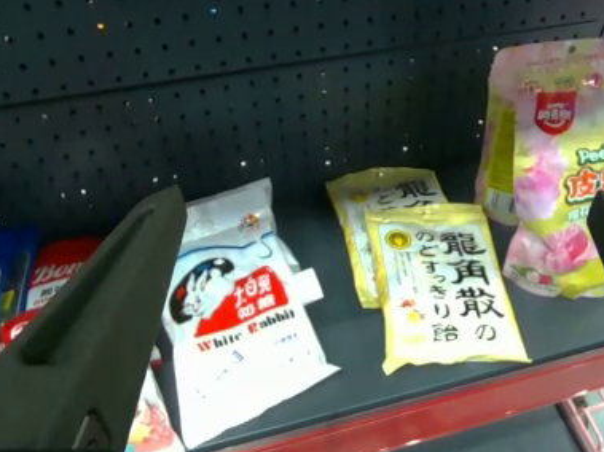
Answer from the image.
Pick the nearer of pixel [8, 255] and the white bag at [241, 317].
the white bag at [241, 317]
